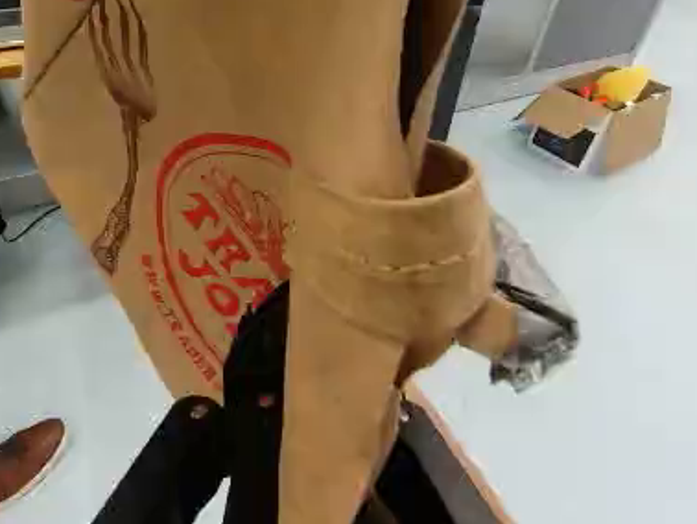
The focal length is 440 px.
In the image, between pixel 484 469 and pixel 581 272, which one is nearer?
pixel 484 469

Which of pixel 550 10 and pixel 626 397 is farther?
pixel 550 10

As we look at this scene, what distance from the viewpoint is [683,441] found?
109.8cm

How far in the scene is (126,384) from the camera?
1029 millimetres

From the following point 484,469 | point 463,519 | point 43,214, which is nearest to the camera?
point 463,519

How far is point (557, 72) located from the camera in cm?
234.1

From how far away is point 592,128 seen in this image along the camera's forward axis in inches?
67.28

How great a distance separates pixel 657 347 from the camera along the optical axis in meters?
1.28

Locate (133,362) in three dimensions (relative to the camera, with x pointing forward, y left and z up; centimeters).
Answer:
(106.9, 53.5, -25.0)

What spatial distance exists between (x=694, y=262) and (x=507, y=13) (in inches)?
46.70

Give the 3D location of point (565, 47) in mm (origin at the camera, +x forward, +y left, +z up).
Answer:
(2231, -1067, 1069)

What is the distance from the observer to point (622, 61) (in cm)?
258.2

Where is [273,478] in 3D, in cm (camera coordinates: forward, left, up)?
(10.9, 1.8, -5.2)

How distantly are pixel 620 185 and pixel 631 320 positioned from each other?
2.328ft

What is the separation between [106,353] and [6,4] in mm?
795

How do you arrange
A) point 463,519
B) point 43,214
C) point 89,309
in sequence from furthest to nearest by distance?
point 43,214
point 89,309
point 463,519

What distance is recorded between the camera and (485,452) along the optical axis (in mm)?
1027

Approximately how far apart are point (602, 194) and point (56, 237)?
6.382 feet

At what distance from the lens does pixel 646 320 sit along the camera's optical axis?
1.34 metres

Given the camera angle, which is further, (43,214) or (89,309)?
(43,214)

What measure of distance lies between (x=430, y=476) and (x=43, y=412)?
1144mm

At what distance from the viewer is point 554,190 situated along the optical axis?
1748 millimetres

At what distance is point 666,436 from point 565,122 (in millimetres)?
1106
